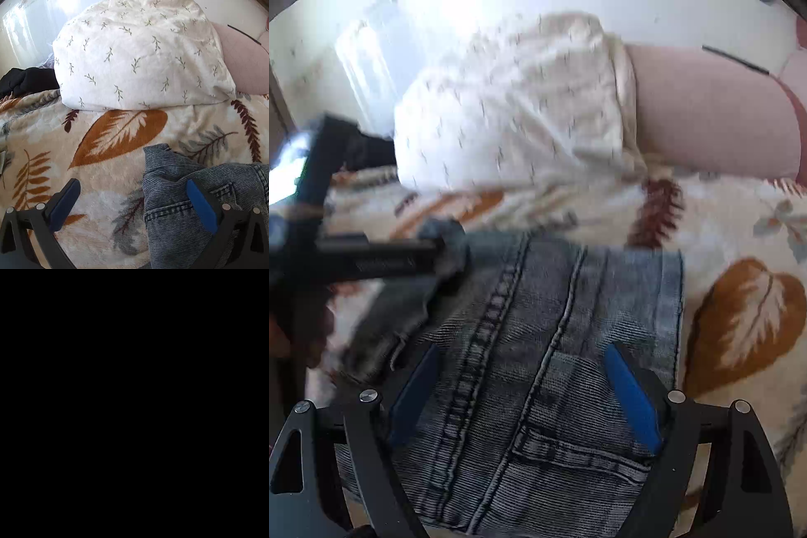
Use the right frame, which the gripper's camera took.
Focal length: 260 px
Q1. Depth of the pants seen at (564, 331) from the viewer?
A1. 11.9 centimeters

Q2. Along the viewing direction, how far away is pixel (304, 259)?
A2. 8.3 centimeters

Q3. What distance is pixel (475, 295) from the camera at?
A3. 13.5 centimeters

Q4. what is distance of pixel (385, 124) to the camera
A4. 72.6 centimeters

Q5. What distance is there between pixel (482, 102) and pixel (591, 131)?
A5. 13.7 centimeters

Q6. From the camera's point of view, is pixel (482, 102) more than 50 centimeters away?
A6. no

